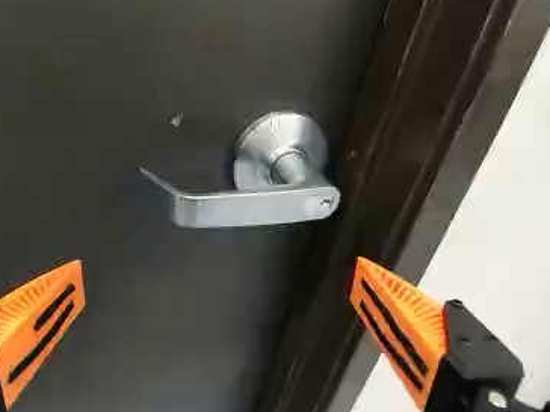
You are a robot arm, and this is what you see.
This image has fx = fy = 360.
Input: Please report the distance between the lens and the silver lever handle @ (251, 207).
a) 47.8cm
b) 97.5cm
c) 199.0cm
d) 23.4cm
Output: d
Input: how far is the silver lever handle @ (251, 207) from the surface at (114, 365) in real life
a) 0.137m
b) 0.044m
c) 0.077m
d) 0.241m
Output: d
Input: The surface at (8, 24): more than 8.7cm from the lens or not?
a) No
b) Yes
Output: b
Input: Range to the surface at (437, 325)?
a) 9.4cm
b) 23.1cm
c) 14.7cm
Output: c
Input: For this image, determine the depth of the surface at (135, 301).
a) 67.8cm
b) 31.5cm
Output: b
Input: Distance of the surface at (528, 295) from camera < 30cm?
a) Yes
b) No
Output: b
